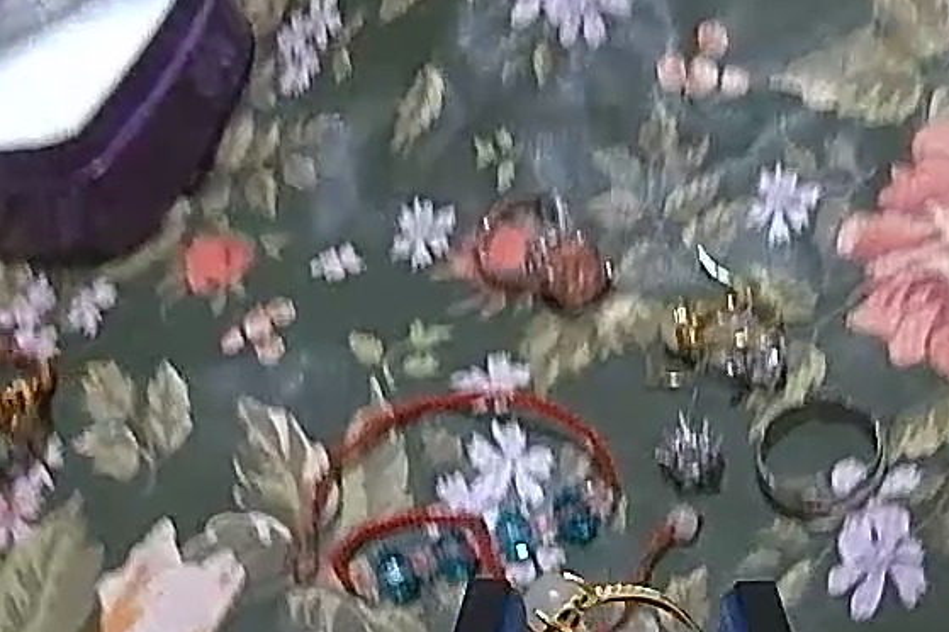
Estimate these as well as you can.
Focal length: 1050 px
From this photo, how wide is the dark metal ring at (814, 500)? 2.3 centimeters
